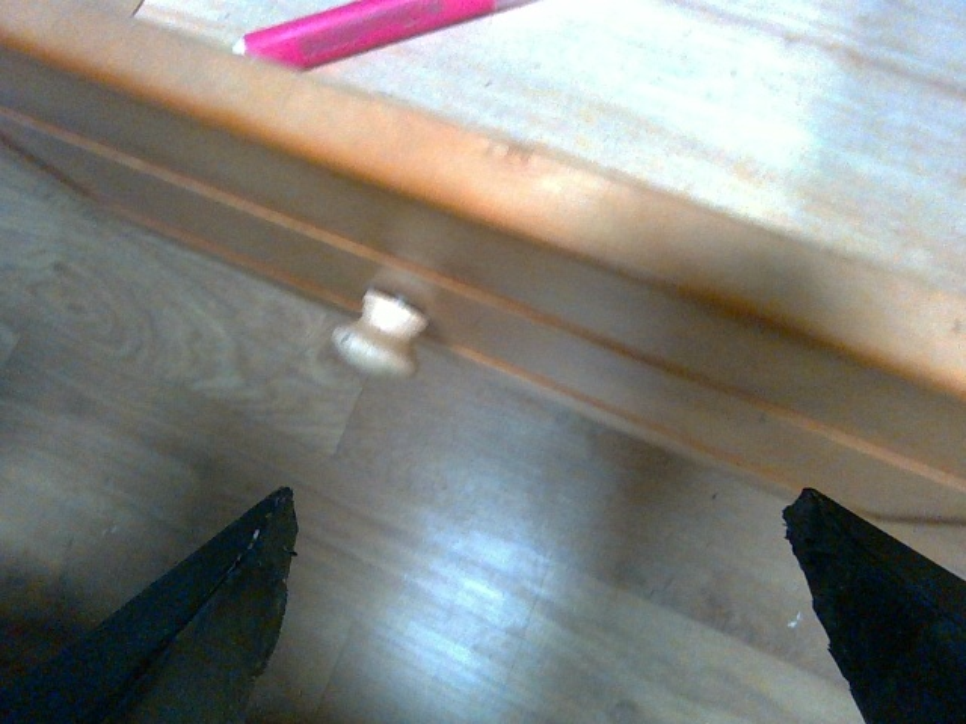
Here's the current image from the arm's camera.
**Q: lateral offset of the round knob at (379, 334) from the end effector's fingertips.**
4 centimeters left.

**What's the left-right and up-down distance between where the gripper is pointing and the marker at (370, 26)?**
5 centimeters left / 7 centimeters up.

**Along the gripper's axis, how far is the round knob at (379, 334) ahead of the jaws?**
7 centimeters.

